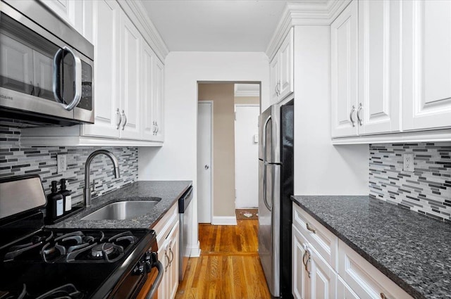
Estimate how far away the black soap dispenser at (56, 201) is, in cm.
125.0
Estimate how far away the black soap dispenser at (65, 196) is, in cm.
135.3
